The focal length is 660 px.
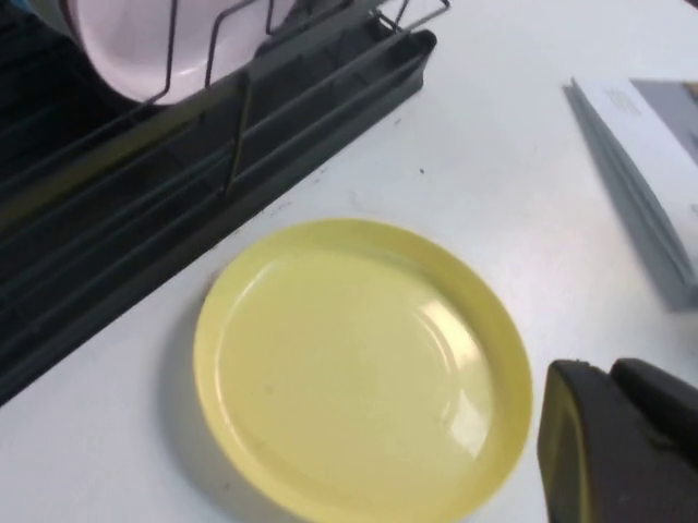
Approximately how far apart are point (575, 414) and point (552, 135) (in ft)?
1.423

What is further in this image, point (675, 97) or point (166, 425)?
point (675, 97)

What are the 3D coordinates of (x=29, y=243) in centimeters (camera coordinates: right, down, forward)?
(-16.5, -1.4, 35.2)

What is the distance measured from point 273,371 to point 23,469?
0.126 metres

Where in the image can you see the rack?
[165,218]

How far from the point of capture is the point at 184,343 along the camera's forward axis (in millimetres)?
358

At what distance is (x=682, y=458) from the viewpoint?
0.267 feet

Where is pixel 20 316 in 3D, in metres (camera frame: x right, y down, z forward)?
(-0.158, 0.023, 0.327)

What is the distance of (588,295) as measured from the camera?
41.7cm

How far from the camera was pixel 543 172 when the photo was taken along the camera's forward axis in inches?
18.49

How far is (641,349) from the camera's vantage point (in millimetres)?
401

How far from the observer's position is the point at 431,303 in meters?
0.388

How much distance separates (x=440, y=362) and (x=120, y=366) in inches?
6.72

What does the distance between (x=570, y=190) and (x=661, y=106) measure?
12.1cm

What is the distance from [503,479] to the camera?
324 millimetres

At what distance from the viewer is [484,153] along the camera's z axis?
1.546ft

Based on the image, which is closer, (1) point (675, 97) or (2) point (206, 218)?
(2) point (206, 218)

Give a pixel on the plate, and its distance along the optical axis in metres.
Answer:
(360, 365), 0.358 metres

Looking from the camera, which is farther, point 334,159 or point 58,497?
point 334,159
